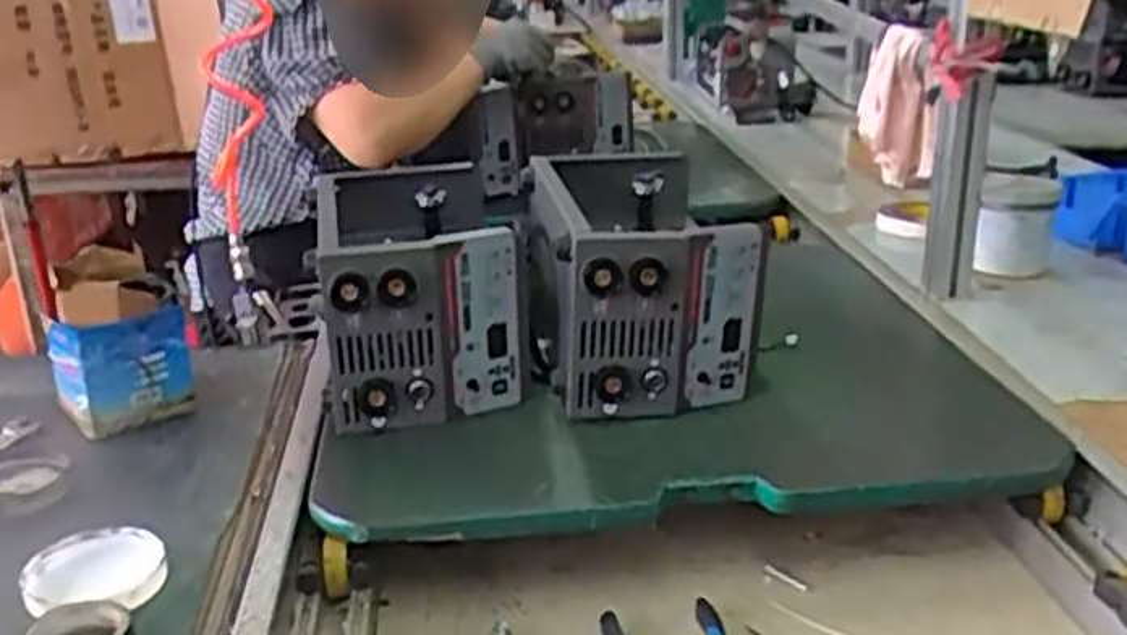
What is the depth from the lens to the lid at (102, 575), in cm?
71.5
